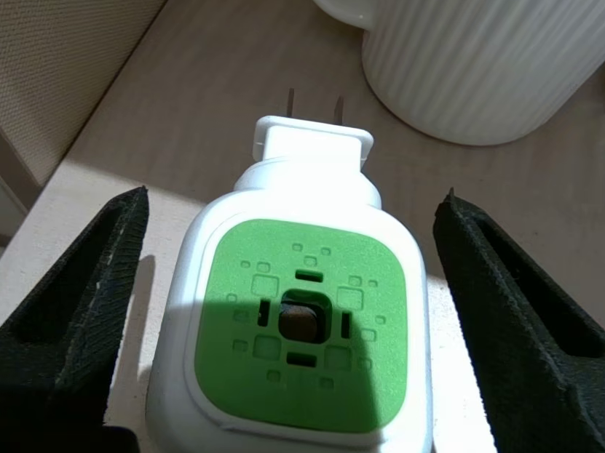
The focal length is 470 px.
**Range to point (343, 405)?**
7.6 cm

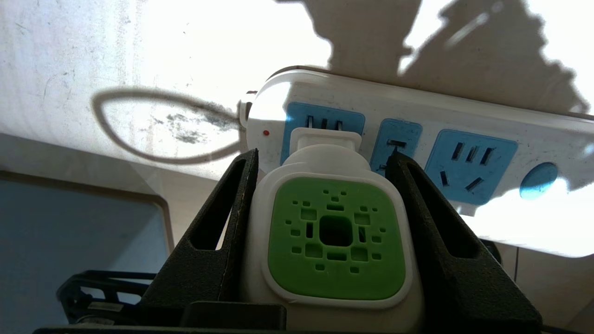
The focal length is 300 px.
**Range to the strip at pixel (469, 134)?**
14.9 cm

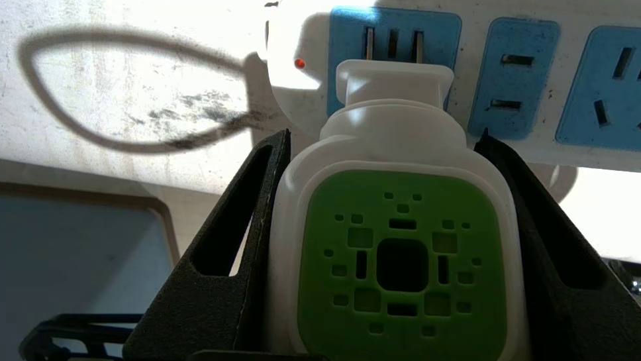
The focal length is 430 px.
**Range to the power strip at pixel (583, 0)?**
11.2 cm

